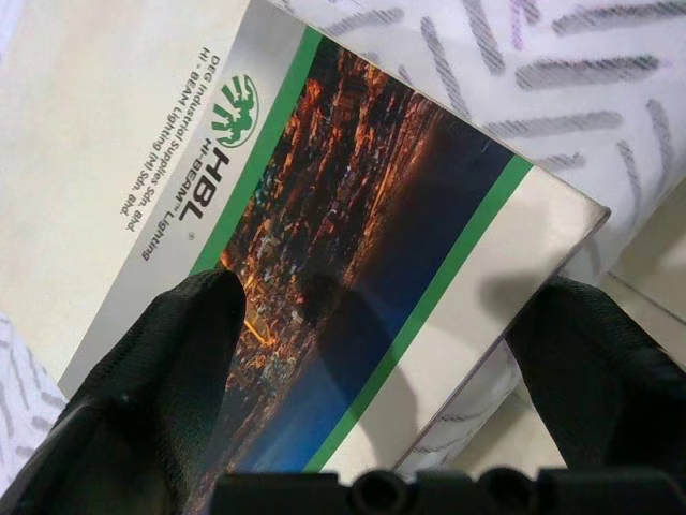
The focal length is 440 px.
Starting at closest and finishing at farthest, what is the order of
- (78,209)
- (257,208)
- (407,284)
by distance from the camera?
(407,284), (257,208), (78,209)

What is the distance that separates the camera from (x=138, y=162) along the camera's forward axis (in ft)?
0.547

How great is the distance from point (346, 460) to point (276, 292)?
0.056m

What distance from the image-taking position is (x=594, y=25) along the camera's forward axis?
0.107 m

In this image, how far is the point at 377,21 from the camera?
0.125 m

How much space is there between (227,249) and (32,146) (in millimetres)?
125

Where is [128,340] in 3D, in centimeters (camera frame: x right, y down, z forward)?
(-3.4, 1.4, 6.8)

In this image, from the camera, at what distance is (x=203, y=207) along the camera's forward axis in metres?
0.153

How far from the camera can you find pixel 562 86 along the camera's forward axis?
4.29 inches

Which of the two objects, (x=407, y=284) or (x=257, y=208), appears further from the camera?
(x=257, y=208)

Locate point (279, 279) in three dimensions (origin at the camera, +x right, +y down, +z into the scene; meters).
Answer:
(-0.020, 0.008, 0.138)

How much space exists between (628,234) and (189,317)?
108mm

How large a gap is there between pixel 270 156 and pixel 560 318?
9.5 cm

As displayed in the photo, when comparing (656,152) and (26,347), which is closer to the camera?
(656,152)

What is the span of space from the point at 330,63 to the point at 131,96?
90mm

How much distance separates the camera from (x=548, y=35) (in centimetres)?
11.1

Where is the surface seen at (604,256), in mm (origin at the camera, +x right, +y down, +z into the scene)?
(68, 1, 113)

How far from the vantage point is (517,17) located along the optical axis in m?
0.114

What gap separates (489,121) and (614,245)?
1.79 inches

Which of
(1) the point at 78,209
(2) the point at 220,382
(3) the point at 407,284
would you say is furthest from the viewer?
(1) the point at 78,209

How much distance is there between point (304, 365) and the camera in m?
0.136

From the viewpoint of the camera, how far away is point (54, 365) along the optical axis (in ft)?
0.631

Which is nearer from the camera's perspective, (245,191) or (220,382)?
(220,382)
